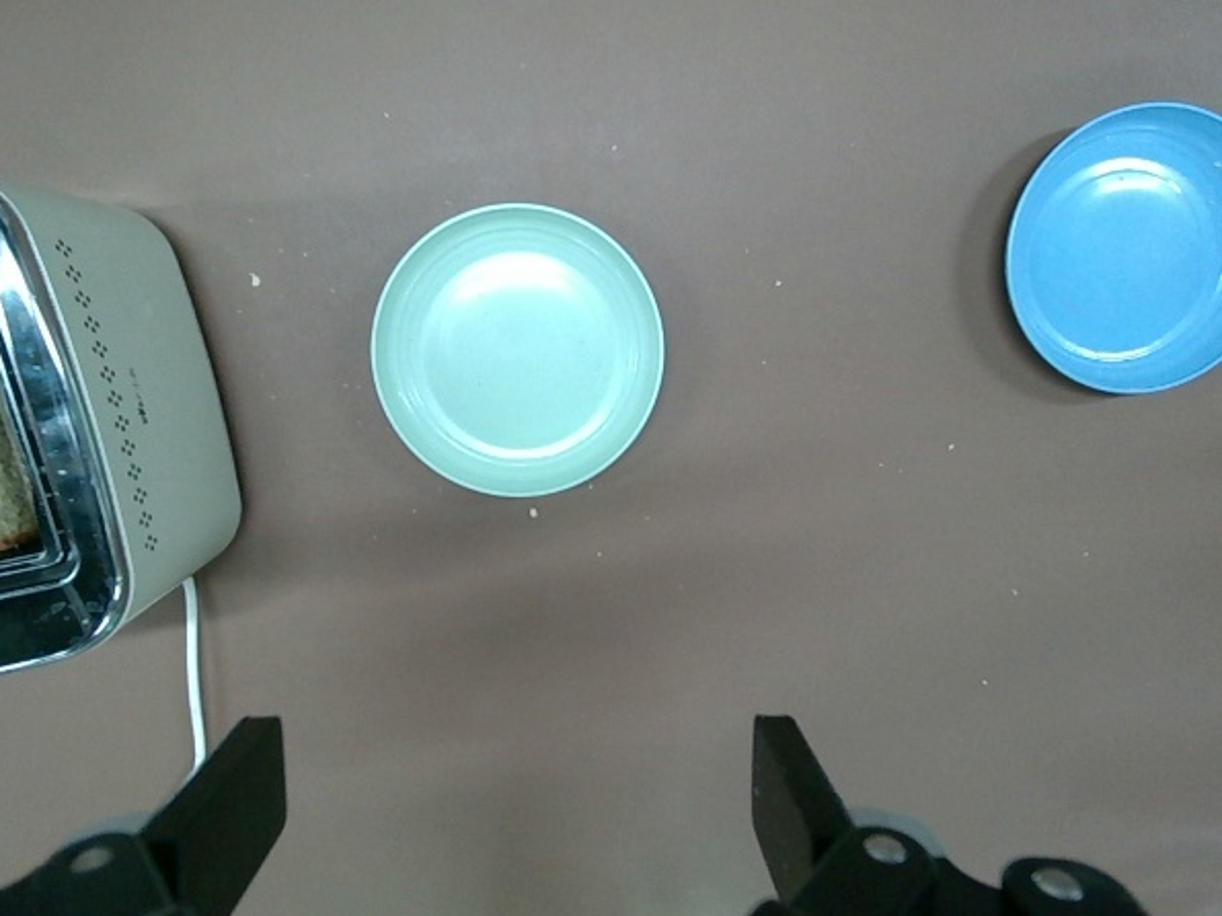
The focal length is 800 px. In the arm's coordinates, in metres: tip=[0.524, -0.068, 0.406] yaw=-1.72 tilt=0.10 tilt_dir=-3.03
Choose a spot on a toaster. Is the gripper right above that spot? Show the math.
Toaster: pixel (144, 424)
Spot straight below the gripper: (542, 416)
Gap right in the image ≈ -0.220 m
Gap up in the image ≈ 0.019 m
Image right, in the arm's axes = (cos(yaw), sin(yaw)) = (cos(-1.72), sin(-1.72)) = (-0.149, -0.989)
Image up, in the arm's axes = (-sin(yaw), cos(yaw)) = (0.989, -0.149)
Move = gap right · image right + gap up · image up = -0.220 · (-0.149, -0.989) + 0.019 · (0.989, -0.149) = (0.052, 0.215) m
New position = tip + move = (0.524, -0.068) + (0.052, 0.215) = (0.576, 0.147) m
Distance to move = √(0.052² + 0.215²) = 0.221 m
Lined up (within 0.02 m)? 0.221 ≥ 0.02, so no
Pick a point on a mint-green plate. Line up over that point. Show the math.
Mint-green plate: pixel (518, 348)
Spot straight below the gripper: (542, 416)
Gap right in the image ≈ -0.016 m
Gap up in the image ≈ 0.049 m
Image right, in the arm's axes = (cos(yaw), sin(yaw)) = (cos(-1.72), sin(-1.72)) = (-0.149, -0.989)
Image up, in the arm's axes = (-sin(yaw), cos(yaw)) = (0.989, -0.149)
Move = gap right · image right + gap up · image up = -0.016 · (-0.149, -0.989) + 0.049 · (0.989, -0.149) = (0.051, 0.009) m
New position = tip + move = (0.524, -0.068) + (0.051, 0.009) = (0.575, -0.059) m
Distance to move = √(0.051² + 0.009²) = 0.052 m
Lined up already (within 0.02 m)? 0.052 ≥ 0.02, so no
